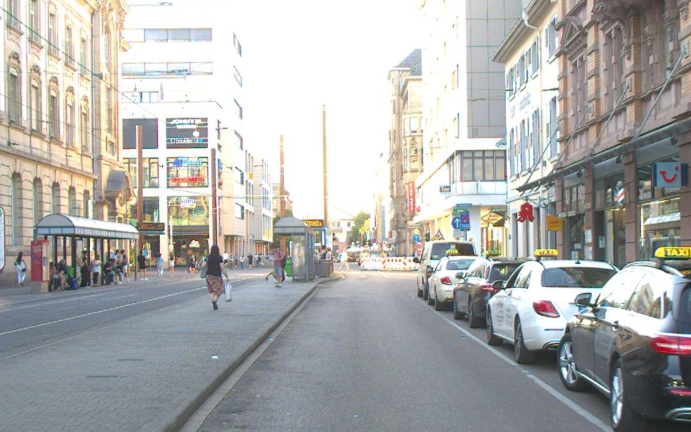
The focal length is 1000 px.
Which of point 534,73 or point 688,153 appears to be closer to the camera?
point 688,153

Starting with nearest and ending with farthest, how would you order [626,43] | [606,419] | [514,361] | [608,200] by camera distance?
[606,419]
[514,361]
[626,43]
[608,200]

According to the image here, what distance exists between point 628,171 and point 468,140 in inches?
1411

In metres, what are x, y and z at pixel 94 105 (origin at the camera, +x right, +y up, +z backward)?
(-16.40, 6.85, -66.43)

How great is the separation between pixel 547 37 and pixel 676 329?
99.7 feet

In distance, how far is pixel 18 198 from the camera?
51.8 meters

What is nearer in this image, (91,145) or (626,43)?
(626,43)

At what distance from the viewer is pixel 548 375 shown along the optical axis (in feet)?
43.1

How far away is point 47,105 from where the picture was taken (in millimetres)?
56492

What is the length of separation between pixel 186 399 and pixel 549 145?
26.3 metres

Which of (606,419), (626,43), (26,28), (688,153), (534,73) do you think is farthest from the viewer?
(26,28)

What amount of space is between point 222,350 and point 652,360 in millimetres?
7914

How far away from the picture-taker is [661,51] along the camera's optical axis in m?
24.0

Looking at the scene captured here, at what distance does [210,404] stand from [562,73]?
26.1 meters

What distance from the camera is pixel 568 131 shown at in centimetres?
3396

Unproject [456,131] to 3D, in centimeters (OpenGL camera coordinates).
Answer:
(758, 549, -6830)

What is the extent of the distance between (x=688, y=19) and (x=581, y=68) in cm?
1095

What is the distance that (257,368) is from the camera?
13.7 meters

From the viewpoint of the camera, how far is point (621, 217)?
27.9m

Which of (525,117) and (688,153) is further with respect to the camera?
(525,117)

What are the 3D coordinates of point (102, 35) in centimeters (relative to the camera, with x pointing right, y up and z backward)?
(-1599, 1133, -6682)

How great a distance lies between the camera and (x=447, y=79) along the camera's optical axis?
74.5 metres

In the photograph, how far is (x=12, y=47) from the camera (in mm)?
50782
